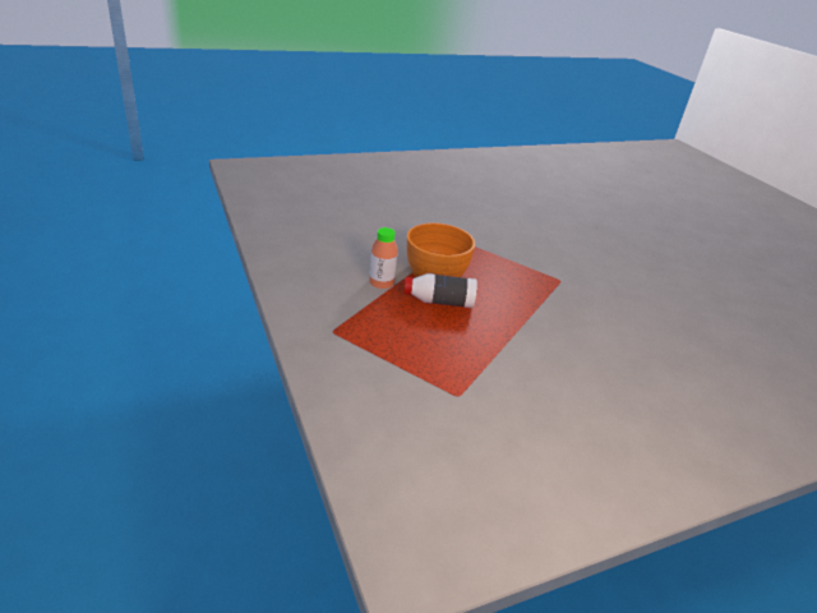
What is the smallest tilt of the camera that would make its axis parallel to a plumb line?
55°.
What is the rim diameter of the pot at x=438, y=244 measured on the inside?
11.7 cm.
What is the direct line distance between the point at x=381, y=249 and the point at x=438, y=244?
17.2 cm.
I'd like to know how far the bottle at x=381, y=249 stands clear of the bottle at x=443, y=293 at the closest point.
2.8 cm.
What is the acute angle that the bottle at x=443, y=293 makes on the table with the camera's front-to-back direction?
89°.
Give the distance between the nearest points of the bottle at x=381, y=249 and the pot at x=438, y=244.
2.8 cm.
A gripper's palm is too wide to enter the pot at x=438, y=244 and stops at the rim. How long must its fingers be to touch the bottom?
6.8 cm.
